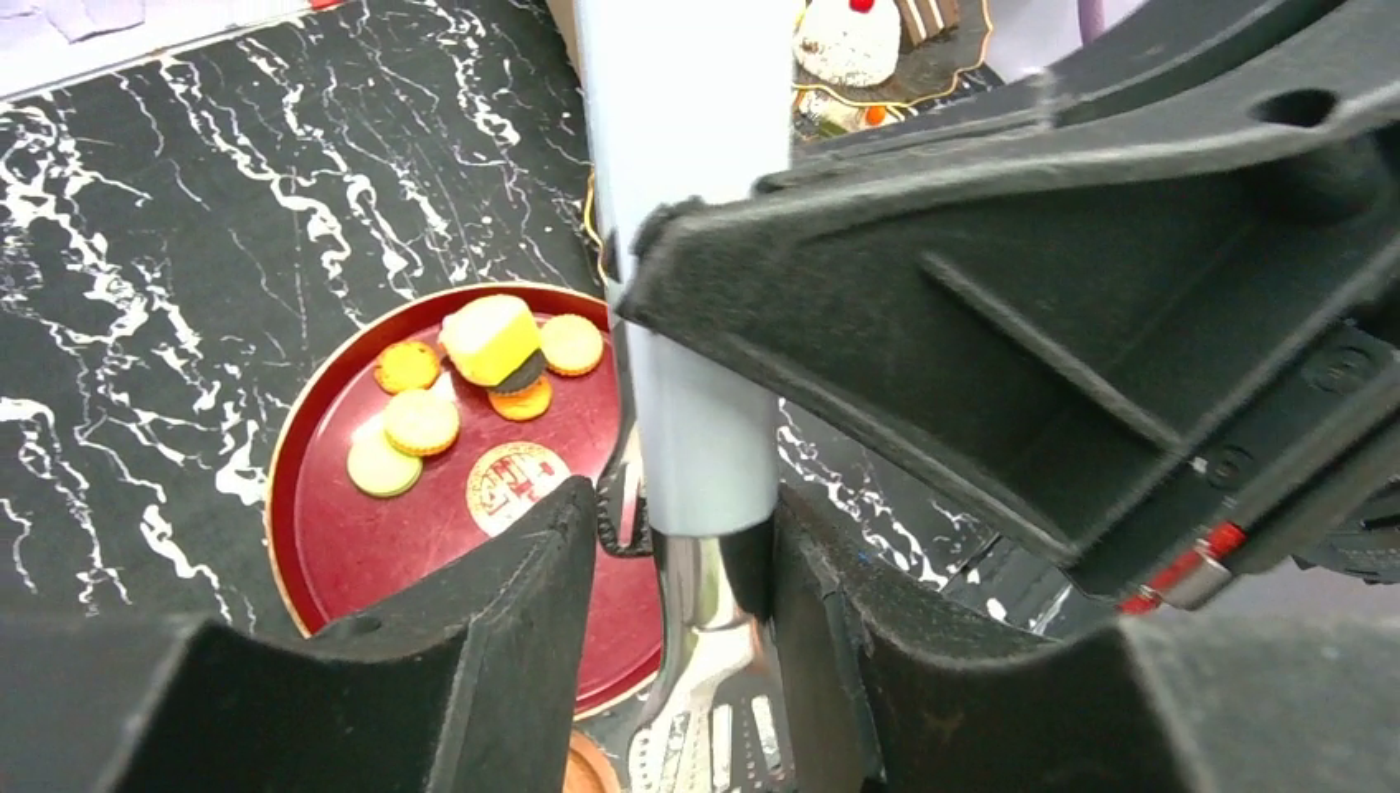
Wider than 10 centimetres? I mean the round yellow biscuit at (420, 413). (yes/no) No.
Checking: how far is the tray from my camera right now? 44.8 centimetres.
Give me the range from the camera to the round yellow biscuit at (420, 413). 47.3 centimetres.
